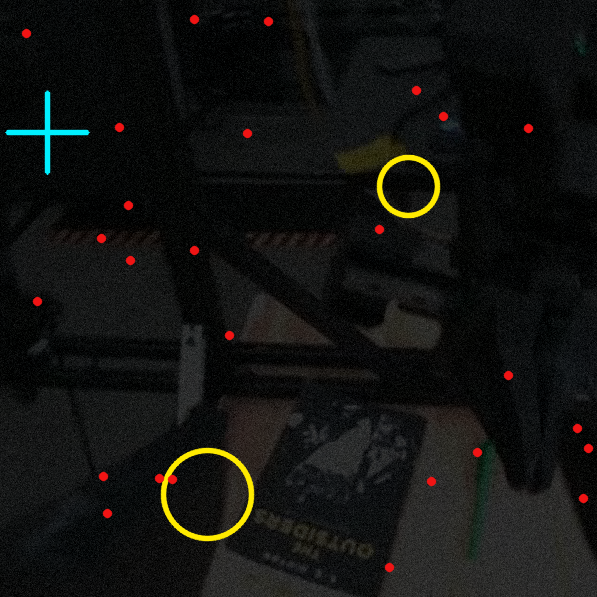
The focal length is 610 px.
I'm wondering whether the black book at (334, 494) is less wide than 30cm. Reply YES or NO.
YES
